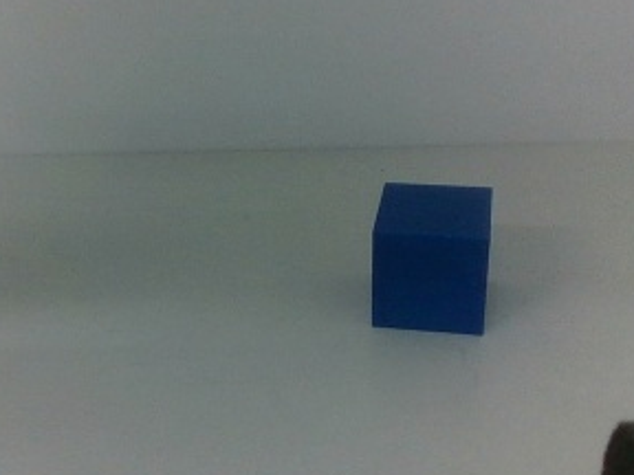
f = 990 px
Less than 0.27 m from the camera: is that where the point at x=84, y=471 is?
No
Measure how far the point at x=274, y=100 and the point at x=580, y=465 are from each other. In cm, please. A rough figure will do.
33 cm
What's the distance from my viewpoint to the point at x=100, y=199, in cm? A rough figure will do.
58 cm
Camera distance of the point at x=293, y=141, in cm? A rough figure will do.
65 cm
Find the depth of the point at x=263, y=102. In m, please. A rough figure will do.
0.64 m
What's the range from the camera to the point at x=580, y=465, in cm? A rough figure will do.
38 cm
